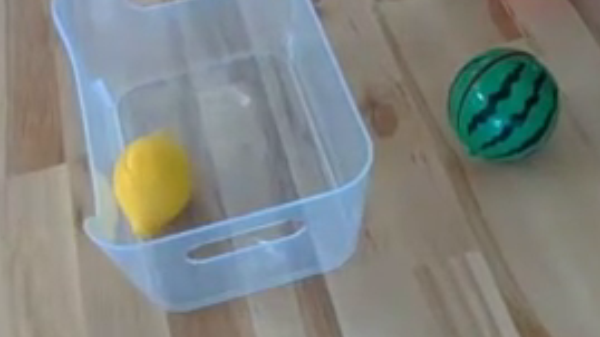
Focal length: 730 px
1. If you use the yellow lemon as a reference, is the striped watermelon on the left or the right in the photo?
Right
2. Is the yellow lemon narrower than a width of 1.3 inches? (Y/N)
N
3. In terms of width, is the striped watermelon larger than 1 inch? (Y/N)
Y
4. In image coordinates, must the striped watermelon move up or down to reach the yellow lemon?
Down
